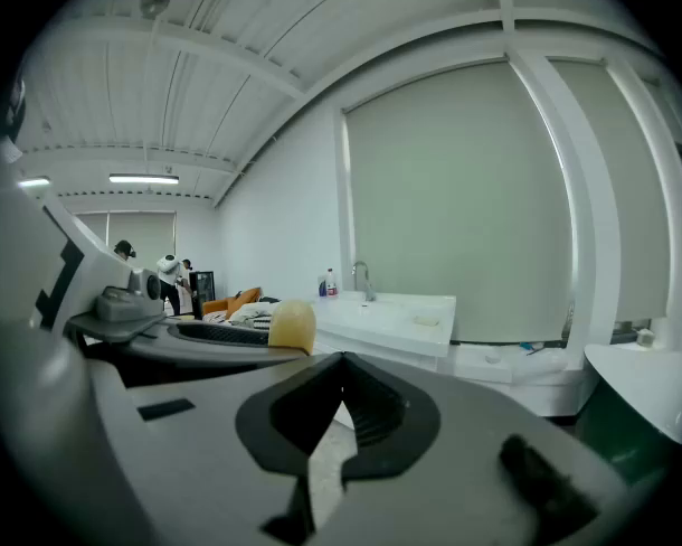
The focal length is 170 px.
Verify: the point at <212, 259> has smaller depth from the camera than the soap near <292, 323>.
no
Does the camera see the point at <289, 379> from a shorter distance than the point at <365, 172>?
yes
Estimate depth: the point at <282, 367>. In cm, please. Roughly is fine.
I'd say 8 centimetres.
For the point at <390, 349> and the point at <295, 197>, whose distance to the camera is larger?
The point at <295, 197> is farther.
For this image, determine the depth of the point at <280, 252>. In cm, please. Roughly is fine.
Depth: 177 centimetres.
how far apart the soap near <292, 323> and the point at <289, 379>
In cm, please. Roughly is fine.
About 4 centimetres.
